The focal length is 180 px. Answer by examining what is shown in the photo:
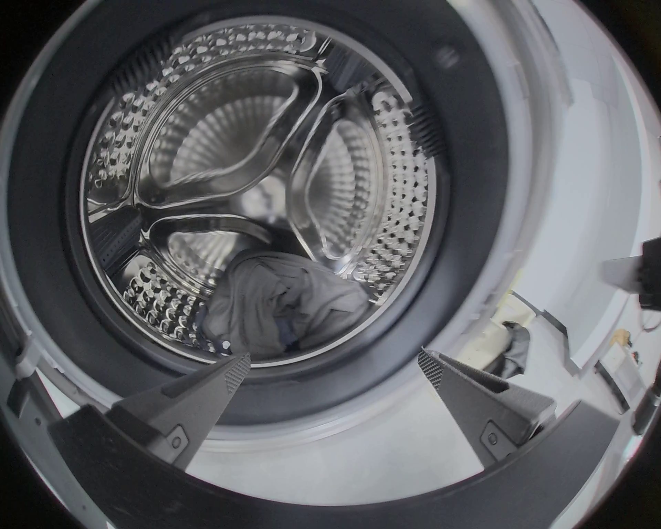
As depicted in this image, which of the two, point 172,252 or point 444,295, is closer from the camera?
point 444,295

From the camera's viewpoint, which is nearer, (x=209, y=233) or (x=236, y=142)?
(x=236, y=142)

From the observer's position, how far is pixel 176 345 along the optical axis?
143 mm

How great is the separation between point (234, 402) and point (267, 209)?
290mm

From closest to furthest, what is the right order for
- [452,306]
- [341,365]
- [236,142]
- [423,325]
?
1. [452,306]
2. [423,325]
3. [341,365]
4. [236,142]

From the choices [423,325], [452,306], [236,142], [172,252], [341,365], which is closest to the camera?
[452,306]

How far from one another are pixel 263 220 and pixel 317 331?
0.217m

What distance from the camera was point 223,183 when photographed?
25.7 centimetres

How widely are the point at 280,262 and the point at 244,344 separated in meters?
0.126

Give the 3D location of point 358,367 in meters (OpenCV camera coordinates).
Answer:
(0.031, 0.114, 0.176)

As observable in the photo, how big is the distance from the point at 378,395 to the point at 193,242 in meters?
0.384

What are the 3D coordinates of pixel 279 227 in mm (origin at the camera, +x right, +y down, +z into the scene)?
(-96, -68, 327)

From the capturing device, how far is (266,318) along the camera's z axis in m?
0.216

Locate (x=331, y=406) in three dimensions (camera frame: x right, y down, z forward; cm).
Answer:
(0.1, 14.3, 15.0)

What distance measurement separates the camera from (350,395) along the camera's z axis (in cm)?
15.4

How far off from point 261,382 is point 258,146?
33.3cm

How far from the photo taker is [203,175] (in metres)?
0.242

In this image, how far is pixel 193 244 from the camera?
0.294 metres

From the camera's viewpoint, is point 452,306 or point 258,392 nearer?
point 452,306

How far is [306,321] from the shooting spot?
0.759 ft

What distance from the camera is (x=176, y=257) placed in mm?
287

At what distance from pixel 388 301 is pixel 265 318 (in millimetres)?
154

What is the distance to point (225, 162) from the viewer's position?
0.241 metres
